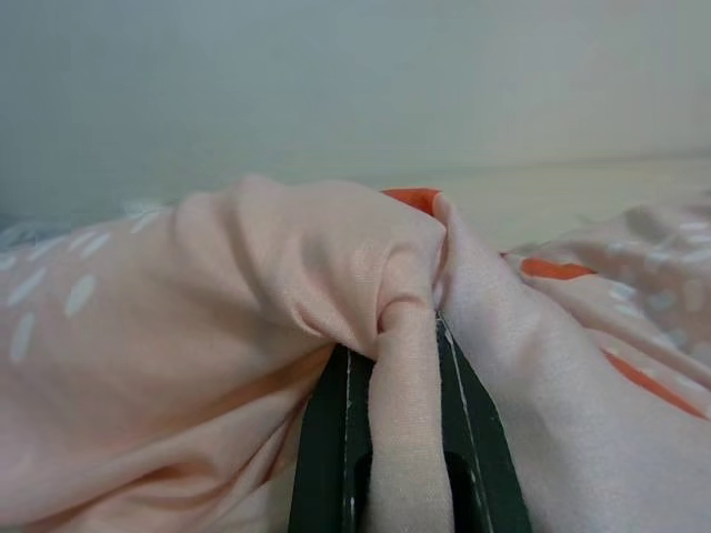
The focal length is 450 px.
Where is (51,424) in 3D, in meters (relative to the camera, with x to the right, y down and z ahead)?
(-0.073, 0.038, 0.107)

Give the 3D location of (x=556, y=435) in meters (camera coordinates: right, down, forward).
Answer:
(0.037, 0.032, 0.083)

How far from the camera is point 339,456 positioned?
6.6 centimetres

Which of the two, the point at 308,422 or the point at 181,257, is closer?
the point at 308,422

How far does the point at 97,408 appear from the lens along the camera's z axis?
0.11m

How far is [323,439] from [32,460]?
81 millimetres

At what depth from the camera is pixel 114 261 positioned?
11.4 cm

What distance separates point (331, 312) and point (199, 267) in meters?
0.04

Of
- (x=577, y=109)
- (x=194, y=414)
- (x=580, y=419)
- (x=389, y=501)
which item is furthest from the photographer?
(x=577, y=109)

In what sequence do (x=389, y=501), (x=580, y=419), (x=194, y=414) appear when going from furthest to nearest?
(x=194, y=414) > (x=580, y=419) > (x=389, y=501)

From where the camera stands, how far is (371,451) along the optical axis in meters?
0.07

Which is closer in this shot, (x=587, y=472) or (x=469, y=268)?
(x=587, y=472)

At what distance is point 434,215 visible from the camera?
0.403 ft

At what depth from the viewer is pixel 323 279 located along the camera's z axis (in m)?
0.09

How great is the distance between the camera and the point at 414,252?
8.9cm

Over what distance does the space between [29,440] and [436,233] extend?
0.11m

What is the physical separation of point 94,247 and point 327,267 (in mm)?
73

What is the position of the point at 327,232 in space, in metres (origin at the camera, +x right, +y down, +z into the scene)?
(-0.006, -0.007, 0.093)

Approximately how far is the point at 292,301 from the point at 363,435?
2.9cm

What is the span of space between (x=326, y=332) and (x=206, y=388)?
0.124ft

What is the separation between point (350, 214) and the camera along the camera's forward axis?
0.10 m

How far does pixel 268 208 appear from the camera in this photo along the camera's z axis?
0.11 metres
